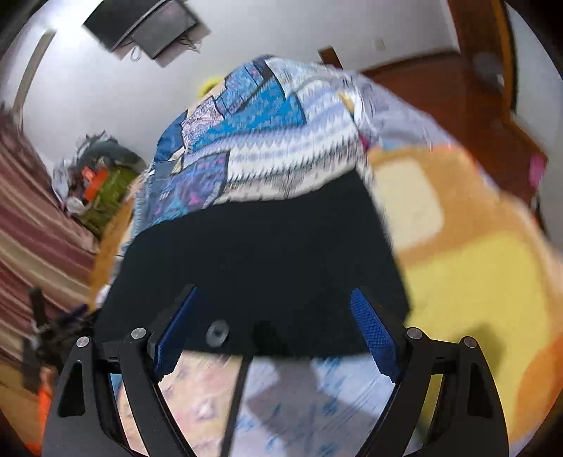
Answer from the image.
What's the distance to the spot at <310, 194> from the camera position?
0.260 m.
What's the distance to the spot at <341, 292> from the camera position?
0.175 m.
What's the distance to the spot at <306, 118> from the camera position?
0.374 m.
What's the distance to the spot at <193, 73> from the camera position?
1.111 m.
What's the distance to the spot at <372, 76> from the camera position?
1.232 m.
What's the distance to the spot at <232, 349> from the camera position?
0.161 m.
